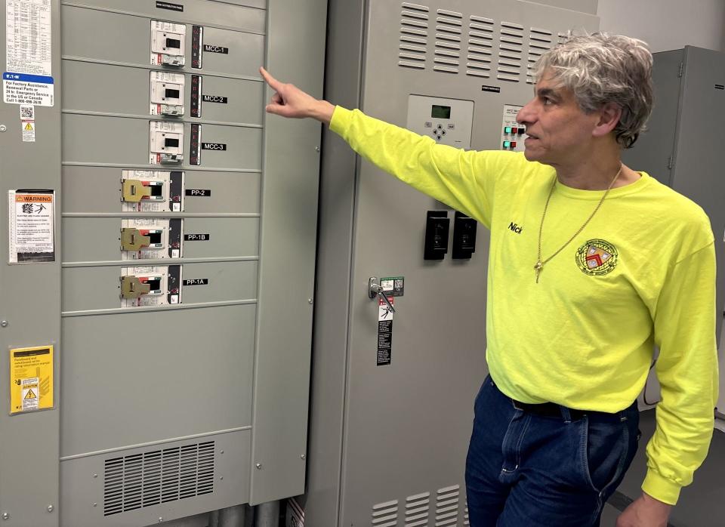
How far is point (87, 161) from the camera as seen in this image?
190 centimetres

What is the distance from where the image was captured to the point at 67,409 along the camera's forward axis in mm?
1998

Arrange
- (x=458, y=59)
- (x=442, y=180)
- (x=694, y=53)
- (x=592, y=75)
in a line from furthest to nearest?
(x=694, y=53), (x=458, y=59), (x=442, y=180), (x=592, y=75)

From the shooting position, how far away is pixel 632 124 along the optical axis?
1412mm

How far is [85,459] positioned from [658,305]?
1.71 meters

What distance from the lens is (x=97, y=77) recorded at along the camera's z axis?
187 cm

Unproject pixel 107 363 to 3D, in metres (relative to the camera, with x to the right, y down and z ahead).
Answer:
(-0.79, 0.31, 2.04)

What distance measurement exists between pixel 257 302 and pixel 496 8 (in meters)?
1.27

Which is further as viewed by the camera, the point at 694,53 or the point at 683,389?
the point at 694,53

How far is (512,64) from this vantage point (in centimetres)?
228

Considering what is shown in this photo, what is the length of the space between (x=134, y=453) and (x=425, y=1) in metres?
1.71

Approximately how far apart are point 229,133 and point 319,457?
1.17 meters

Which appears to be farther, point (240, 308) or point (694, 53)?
point (694, 53)

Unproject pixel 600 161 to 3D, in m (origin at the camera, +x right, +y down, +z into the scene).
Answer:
(0.52, -0.22, 1.44)

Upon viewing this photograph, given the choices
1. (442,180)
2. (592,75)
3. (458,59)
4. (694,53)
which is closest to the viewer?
(592,75)

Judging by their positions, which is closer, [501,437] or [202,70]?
[501,437]

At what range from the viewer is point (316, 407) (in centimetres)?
237

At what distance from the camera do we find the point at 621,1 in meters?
3.99

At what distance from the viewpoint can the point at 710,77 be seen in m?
3.65

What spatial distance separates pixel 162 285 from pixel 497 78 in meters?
1.31

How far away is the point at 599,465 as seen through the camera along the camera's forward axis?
148cm

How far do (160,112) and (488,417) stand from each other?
1.28 metres

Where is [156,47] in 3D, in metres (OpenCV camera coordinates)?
(-0.60, -0.63, 1.93)
